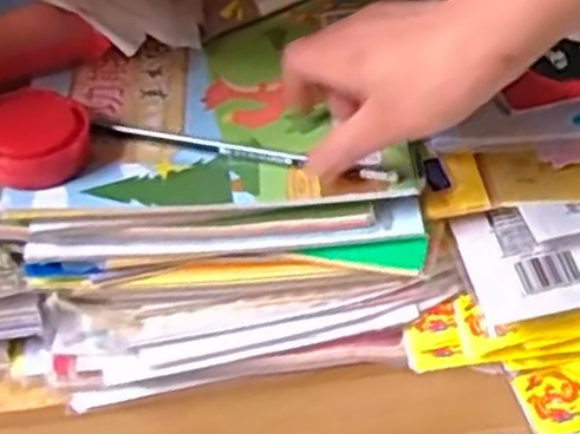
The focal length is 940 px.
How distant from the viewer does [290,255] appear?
20.17 inches

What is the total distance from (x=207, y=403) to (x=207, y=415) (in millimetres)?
12

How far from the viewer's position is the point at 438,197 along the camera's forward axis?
1.693ft

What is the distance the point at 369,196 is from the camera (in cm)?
49.0

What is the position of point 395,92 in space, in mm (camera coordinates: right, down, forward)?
(47, -56, 418)

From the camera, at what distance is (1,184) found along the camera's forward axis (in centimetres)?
49.0

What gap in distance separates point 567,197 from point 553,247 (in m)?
0.030

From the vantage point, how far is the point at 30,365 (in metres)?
0.574

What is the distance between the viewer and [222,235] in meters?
0.507

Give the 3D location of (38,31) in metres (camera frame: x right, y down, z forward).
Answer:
(-0.143, -0.106, 0.546)

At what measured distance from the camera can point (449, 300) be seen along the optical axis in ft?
1.805

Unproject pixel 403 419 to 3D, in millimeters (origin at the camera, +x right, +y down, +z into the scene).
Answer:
(78, 139, 646)

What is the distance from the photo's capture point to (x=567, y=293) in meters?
0.498

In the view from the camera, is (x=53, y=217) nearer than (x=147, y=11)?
Yes

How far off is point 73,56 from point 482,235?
0.259 meters

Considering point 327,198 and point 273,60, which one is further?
point 273,60

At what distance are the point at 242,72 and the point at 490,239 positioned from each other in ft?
0.579

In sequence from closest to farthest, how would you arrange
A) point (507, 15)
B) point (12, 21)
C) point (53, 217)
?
point (507, 15) → point (53, 217) → point (12, 21)

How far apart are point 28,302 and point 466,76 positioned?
289 mm

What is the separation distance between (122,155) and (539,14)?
9.81 inches

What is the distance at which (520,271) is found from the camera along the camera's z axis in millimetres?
508

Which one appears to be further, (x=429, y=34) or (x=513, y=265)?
(x=513, y=265)

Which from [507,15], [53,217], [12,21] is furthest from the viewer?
[12,21]
